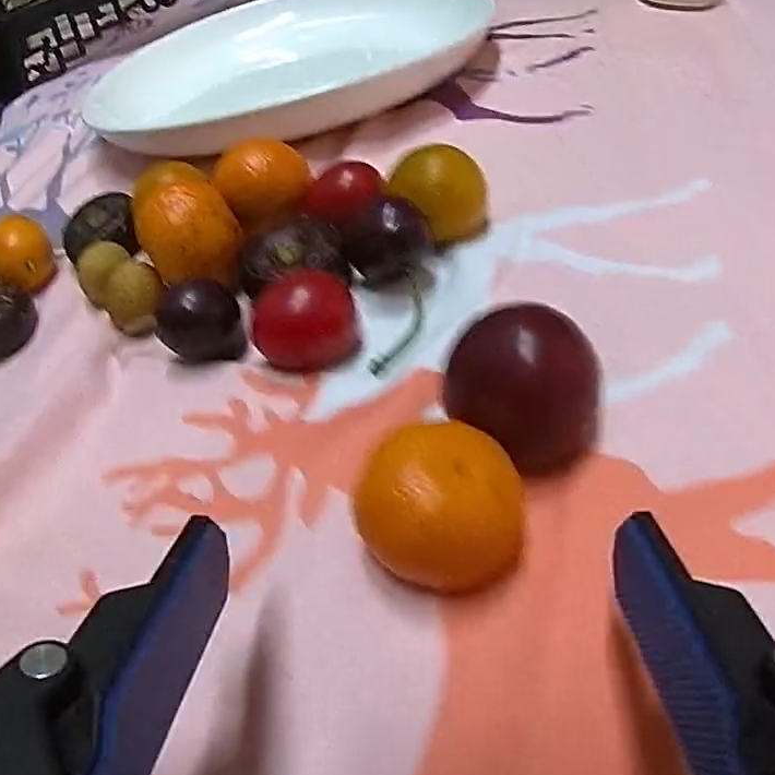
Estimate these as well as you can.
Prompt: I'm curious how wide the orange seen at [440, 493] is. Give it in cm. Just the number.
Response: 3.7

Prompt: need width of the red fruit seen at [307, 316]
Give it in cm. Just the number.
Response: 3.2

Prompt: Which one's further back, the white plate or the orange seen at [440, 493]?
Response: white plate

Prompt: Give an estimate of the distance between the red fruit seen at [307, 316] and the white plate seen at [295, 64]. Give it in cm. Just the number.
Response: 29.0

